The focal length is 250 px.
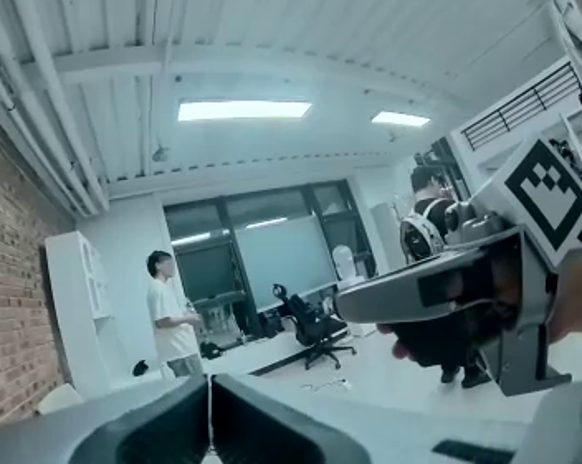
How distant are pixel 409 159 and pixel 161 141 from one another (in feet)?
18.510

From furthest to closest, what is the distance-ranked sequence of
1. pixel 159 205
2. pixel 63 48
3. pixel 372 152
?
pixel 372 152
pixel 159 205
pixel 63 48

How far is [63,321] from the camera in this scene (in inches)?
43.15

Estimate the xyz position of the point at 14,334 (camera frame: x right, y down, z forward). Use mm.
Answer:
(-1253, 479, 632)

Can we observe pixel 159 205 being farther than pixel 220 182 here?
No

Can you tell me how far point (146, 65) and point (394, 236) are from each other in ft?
13.732

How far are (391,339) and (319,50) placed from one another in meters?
3.249

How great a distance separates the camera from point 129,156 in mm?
2290

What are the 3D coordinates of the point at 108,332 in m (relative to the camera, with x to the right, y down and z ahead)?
(-1.596, 0.923, 1.724)

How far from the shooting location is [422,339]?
18.1 cm

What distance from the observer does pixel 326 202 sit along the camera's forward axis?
4.753 meters

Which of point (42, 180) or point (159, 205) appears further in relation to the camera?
point (159, 205)

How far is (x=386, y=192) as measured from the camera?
5.216 m

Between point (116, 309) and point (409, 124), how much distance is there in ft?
14.152

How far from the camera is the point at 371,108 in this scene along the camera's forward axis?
3358 millimetres

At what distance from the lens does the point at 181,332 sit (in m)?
1.649

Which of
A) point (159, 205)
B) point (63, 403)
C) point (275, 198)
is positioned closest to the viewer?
point (63, 403)

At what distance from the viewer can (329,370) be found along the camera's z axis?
2.653 m

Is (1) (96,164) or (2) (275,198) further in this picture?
(2) (275,198)

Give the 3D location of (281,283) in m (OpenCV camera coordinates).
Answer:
(-0.119, 0.771, 3.794)

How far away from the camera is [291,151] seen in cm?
382.3

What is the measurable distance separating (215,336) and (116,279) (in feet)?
5.096

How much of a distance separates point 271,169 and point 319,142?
0.836 m
